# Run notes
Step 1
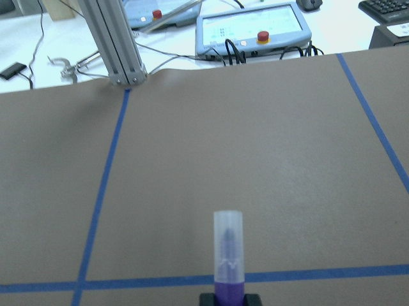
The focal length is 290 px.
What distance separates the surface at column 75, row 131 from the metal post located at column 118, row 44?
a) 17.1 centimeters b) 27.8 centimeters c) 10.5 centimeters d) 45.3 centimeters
a
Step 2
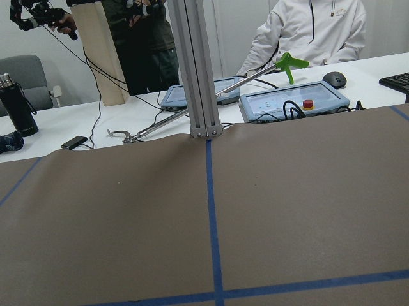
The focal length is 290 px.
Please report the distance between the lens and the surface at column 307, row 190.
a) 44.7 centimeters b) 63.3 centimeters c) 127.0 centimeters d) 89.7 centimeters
a
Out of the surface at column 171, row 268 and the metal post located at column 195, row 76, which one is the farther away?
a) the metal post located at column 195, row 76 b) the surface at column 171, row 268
a
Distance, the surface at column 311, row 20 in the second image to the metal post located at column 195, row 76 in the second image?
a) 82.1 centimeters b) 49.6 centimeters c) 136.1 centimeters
c
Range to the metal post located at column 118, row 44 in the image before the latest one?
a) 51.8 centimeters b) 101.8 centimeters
a
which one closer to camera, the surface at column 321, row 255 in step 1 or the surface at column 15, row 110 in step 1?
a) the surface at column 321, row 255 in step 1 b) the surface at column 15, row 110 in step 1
a
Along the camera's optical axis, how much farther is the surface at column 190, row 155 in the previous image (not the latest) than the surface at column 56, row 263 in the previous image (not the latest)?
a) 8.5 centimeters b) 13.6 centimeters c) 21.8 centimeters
a
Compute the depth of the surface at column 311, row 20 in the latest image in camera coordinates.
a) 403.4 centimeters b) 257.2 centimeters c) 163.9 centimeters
c
